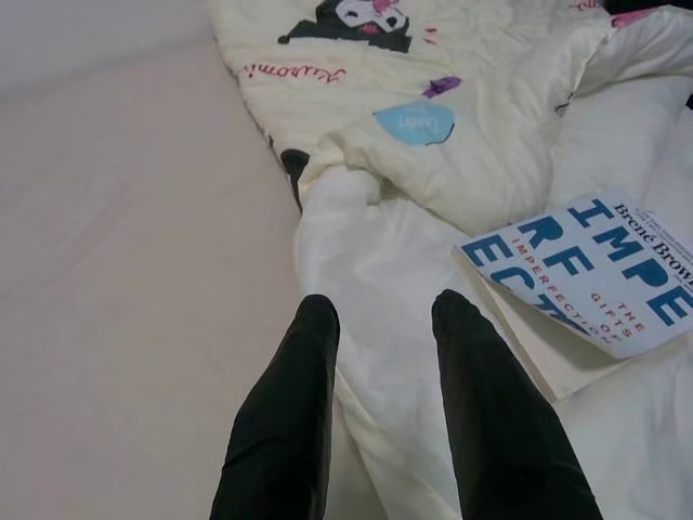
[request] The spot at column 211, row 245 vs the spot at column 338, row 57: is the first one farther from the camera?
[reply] No
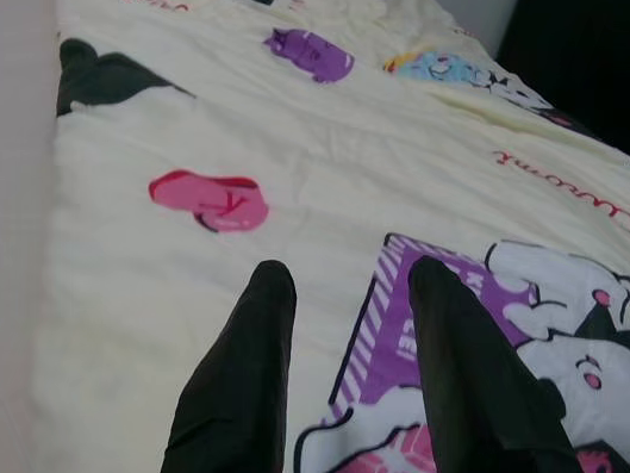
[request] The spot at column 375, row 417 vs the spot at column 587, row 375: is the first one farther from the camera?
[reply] No
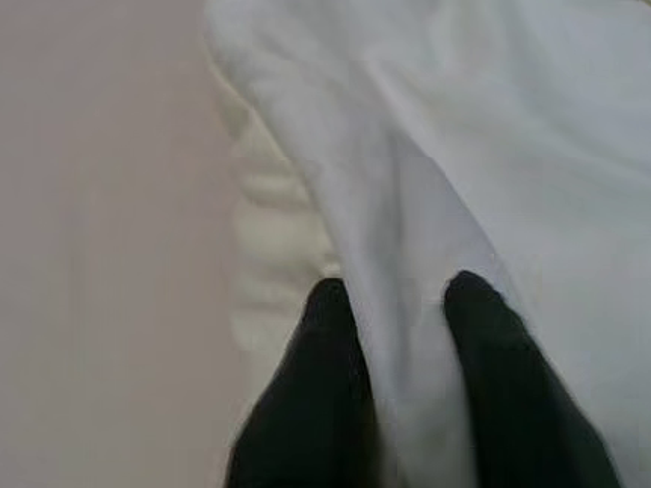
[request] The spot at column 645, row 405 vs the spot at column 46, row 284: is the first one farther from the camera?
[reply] No
